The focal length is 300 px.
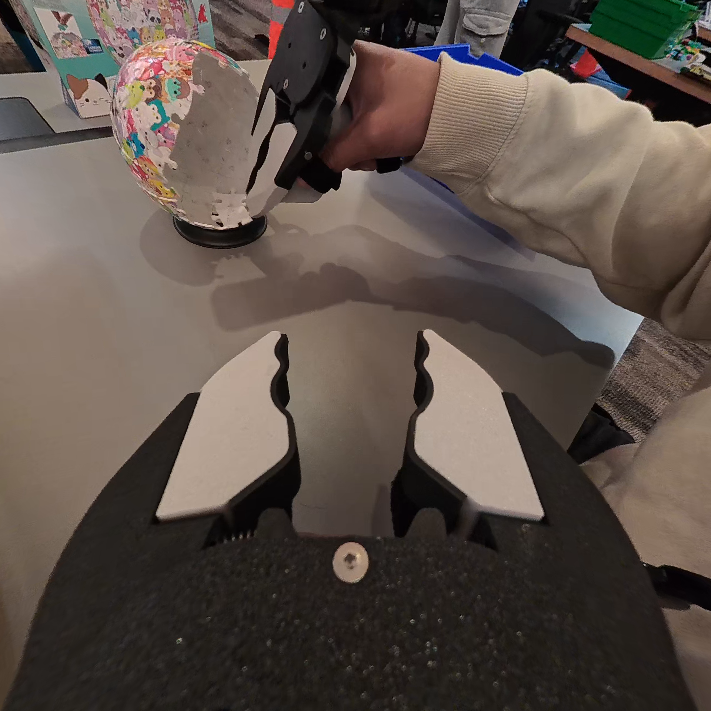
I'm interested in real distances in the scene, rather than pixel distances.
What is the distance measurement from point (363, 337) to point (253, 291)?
11.0 cm

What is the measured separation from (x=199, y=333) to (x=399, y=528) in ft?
0.68

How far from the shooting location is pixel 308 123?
20.1 cm

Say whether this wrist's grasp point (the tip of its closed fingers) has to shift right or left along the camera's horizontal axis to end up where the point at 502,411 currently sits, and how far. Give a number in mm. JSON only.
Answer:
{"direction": "right", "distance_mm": 43}

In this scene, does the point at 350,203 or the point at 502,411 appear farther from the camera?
the point at 350,203

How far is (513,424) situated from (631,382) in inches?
63.67

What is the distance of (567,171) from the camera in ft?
0.73

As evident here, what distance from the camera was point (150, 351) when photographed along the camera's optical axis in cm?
22.7

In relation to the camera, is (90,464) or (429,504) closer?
(429,504)

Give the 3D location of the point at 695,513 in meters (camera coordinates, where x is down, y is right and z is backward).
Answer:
(0.097, 0.208, -0.182)

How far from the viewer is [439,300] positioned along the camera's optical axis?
313 millimetres

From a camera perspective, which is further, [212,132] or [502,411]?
[212,132]

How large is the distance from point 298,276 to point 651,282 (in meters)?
0.31

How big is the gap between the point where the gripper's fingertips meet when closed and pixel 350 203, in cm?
29.4

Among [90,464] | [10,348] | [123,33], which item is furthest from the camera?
[123,33]

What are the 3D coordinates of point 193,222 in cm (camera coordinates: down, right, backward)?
(-11.5, -13.9, -25.6)

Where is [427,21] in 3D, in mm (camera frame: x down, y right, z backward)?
(-2433, 527, -2171)

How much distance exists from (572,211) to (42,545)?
1.329 feet

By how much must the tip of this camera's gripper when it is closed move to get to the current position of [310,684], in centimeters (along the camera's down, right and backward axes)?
(5.1, -0.4, 10.6)

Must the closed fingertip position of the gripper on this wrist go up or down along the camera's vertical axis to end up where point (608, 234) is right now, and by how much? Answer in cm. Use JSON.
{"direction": "up", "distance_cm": 8.5}

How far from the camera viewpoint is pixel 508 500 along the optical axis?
0.06 m

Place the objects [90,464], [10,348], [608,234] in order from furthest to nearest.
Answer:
[608,234] > [10,348] > [90,464]

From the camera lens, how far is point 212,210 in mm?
266

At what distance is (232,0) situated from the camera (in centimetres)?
287.6

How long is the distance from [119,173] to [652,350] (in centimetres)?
194.2

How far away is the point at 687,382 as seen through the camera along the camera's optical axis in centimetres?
131.3

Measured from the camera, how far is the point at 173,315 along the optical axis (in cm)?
24.7
